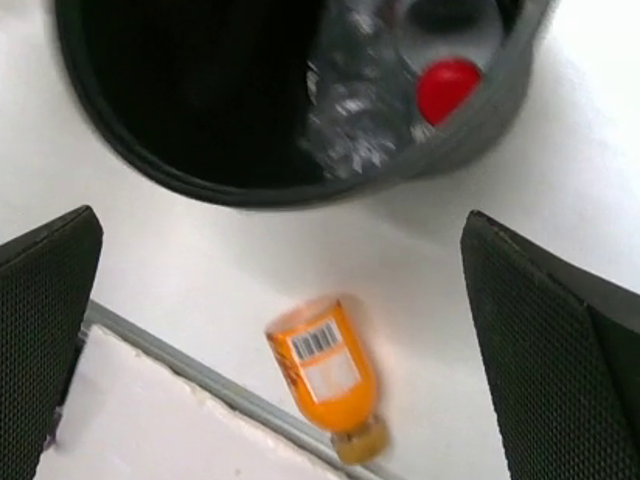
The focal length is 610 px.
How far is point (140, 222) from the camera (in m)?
0.586
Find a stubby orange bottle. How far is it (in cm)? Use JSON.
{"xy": [316, 345], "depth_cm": 43.2}
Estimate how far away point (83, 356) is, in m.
0.592
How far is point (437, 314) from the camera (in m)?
0.467
